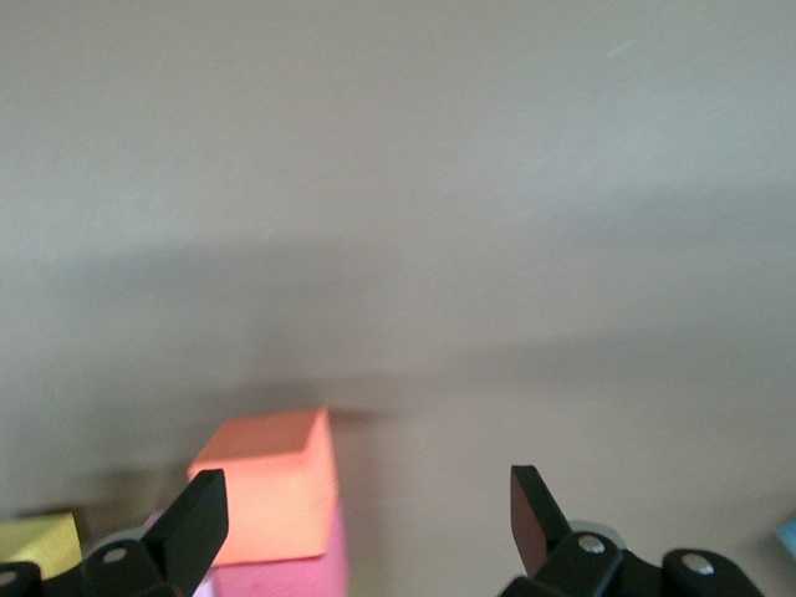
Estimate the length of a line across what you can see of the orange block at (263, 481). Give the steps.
True span ~ 8.0 cm
Opposite edges: (255, 417), (273, 560)
Span in pixels = sqrt((273 - 255)**2 + (560 - 417)**2) = 144 px
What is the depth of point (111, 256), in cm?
28.4
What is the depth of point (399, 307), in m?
0.289
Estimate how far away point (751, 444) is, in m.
0.307
